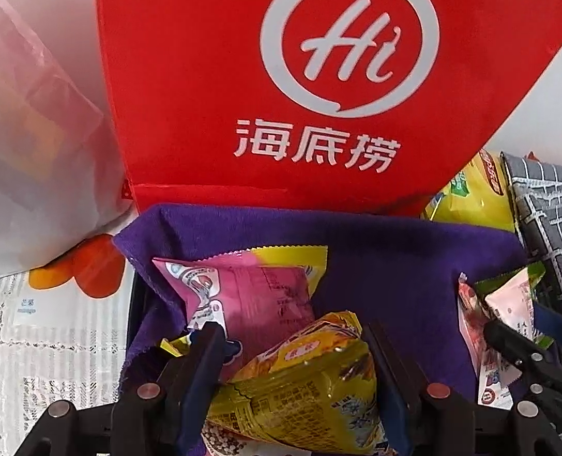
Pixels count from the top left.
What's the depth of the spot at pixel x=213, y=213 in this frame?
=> 202 mm
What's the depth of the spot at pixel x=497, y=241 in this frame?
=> 250 mm
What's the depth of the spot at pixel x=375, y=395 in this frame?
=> 87 mm
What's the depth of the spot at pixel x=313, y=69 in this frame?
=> 135 mm
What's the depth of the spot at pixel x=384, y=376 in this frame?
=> 82 mm
